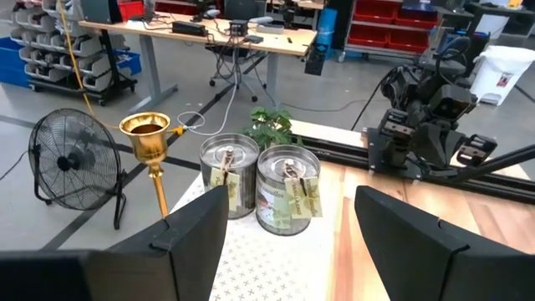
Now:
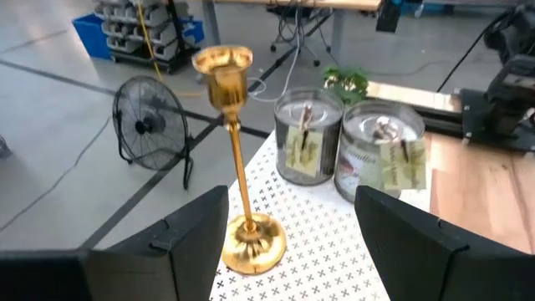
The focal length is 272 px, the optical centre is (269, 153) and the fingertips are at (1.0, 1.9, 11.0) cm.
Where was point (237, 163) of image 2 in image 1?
[161, 205]
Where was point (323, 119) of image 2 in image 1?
[242, 161]
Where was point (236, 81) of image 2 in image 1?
[156, 140]
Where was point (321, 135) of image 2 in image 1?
[239, 175]
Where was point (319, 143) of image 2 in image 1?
[238, 182]
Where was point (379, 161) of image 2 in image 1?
[285, 196]
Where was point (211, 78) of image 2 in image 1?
[135, 138]
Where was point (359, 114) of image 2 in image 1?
[272, 156]
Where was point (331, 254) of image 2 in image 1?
[256, 276]
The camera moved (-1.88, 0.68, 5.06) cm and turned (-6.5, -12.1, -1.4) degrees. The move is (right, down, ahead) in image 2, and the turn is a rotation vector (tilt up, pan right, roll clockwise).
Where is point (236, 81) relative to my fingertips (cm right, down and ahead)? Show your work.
In image 1: (156, 140)
Lens distortion: small
Corrected for the turn = (156, 140) rotated by (6.5, 12.1, 1.4) degrees = (219, 108)
Parallax in y = 108 - 81 = 27 px
Pixels from centre = 108 - 153 = -45 px
Depth = (focal length * move down - pixels from centre * move ahead) / parallax = (272 * 0.68 - (-45) * 5.06) / 27 = (184.96 - (-227.7)) / 27 = 412.66 / 27 = 15.3 cm
Right of the camera = (x - centre x) * depth / focal length = (236 - 269) * 15.3 / 272 = -1.9 cm
Down from the camera = (y - centre y) * depth / focal length = (81 - 153) * 15.3 / 272 = -4.1 cm
From the fingertips = (right, down, depth) - fingertips = (-1.9, -4.1, 15.3) - (1.0, 1.9, 11.0) = (-2.9, -6.0, 4.3) cm
Is that point where the fingertips would close? no
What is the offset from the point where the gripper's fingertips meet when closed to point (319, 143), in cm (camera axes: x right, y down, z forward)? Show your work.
In image 1: (238, 182)
Lens distortion: small
Corrected for the turn = (238, 182) rotated by (6.5, 12.1, 1.4) degrees = (295, 151)
Parallax in x = 295 - 319 = -24 px
Pixels from centre = 295 - 269 = 26 px
Depth = (focal length * move right - pixels from centre * move ahead) / parallax = (272 * (-1.88) - 26 * 5.06) / (-24) = (-511.36 - 131.56) / (-24) = -642.92 / (-24) = 26.8 cm
Right of the camera = (x - centre x) * depth / focal length = (319 - 269) * 26.8 / 272 = 4.9 cm
Down from the camera = (y - centre y) * depth / focal length = (143 - 153) * 26.8 / 272 = -1.0 cm
From the fingertips = (right, down, depth) - fingertips = (4.9, -1.0, 26.8) - (1.0, 1.9, 11.0) = (3.9, -2.9, 15.8) cm
Is that point where the fingertips would close? no
